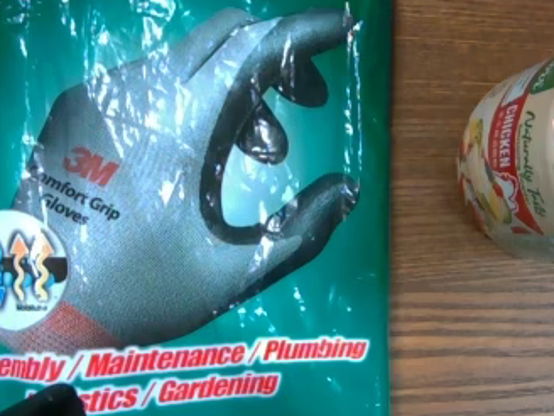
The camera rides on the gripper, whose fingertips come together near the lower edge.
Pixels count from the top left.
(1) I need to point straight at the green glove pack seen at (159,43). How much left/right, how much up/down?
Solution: Left: 5.4 centimetres / up: 4.9 centimetres.
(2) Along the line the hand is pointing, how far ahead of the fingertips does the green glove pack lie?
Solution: 9.0 centimetres.
